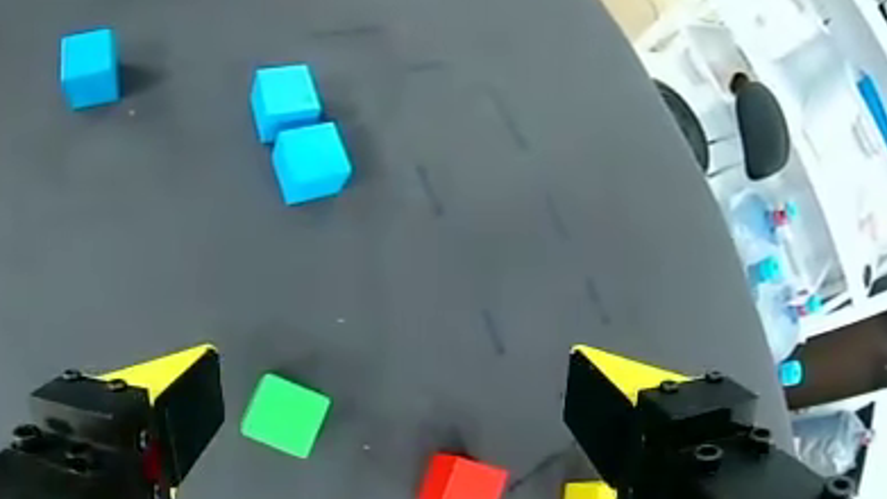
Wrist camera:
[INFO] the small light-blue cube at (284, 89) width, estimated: 3.4cm
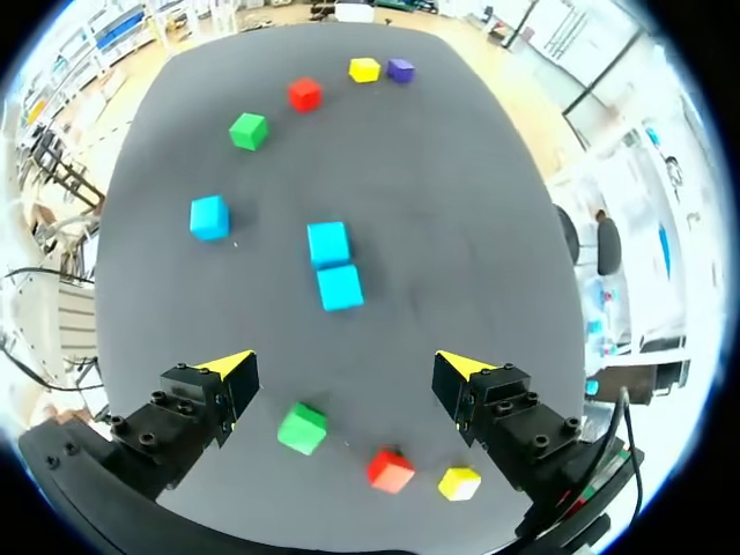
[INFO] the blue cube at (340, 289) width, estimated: 3.2cm
